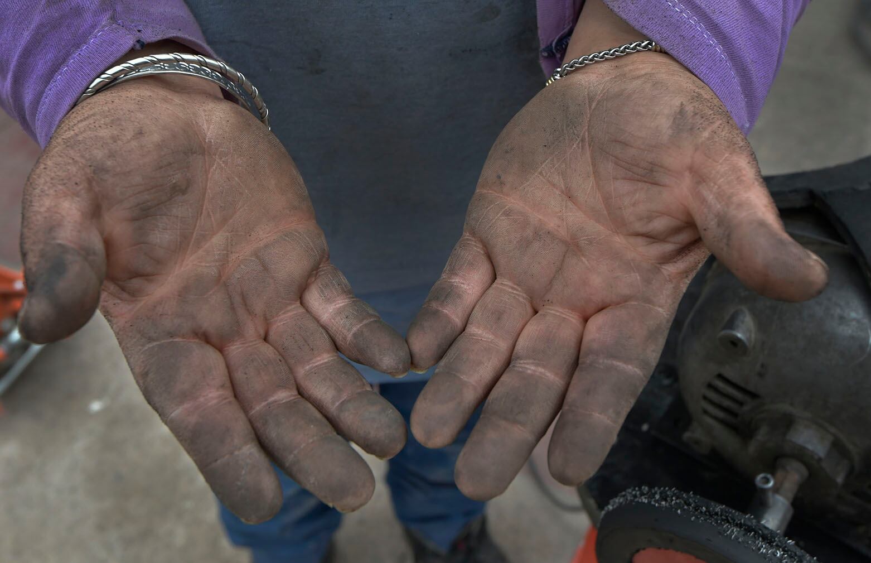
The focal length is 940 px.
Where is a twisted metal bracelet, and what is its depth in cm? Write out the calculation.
Position in the image: (187, 69)
Edge pixels: (98, 76), (255, 86)
Size in the image = sqrt((255 - 98)^2 + (86 - 76)^2) = 157 px
Physical size: about 6.3 cm
Depth = focal length * physical size / size in the image = 940 * 6.3 / 157 = 37.7 cm
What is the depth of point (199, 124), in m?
0.375
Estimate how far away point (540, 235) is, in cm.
38.5
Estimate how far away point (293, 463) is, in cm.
34.1
